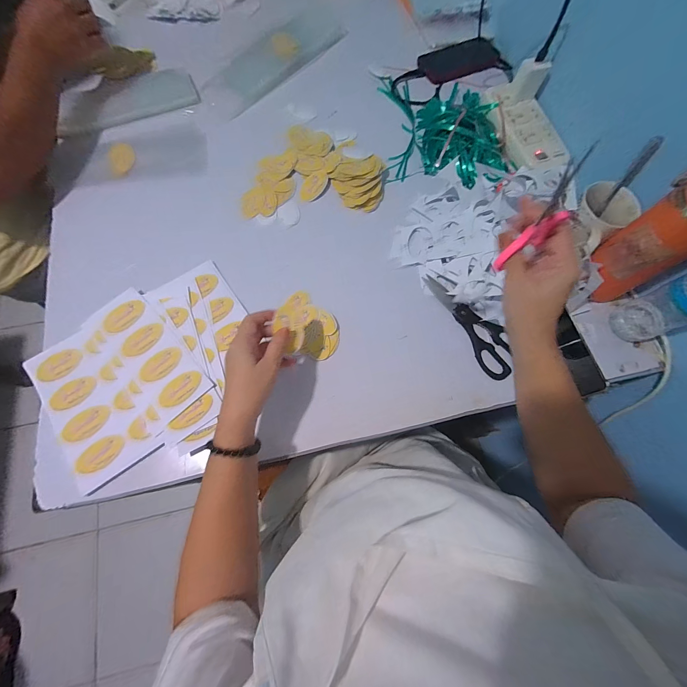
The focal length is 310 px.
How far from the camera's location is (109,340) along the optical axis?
18.15 inches

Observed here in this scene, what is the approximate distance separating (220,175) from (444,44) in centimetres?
58.3

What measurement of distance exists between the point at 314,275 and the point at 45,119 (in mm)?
540

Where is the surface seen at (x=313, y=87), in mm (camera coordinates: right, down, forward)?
(-64, -538, 651)

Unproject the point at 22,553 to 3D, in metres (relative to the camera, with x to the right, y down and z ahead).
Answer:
(-1.051, 0.688, 1.015)

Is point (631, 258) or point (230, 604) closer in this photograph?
point (230, 604)

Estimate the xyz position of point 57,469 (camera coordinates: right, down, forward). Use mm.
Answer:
(-380, 168, 411)

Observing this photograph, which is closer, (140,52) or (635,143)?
(635,143)

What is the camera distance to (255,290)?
496 mm

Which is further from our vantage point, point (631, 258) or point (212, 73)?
point (212, 73)

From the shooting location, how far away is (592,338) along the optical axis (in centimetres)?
48.5

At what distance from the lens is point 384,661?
204 millimetres

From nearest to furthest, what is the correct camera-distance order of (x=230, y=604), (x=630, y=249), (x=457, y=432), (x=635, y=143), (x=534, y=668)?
1. (x=534, y=668)
2. (x=230, y=604)
3. (x=630, y=249)
4. (x=635, y=143)
5. (x=457, y=432)

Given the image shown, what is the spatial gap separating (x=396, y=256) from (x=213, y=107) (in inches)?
19.56

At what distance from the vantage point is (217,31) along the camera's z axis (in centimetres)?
70.0

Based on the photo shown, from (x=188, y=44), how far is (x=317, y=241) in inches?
23.48

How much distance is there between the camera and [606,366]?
47.6 cm

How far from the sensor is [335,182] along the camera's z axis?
1.850 feet

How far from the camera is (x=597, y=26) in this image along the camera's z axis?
19.34 inches

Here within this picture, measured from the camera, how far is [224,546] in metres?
0.320

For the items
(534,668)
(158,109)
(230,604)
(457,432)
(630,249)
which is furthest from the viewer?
(457,432)

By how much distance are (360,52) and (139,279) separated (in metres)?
0.677

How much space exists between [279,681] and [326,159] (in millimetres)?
669
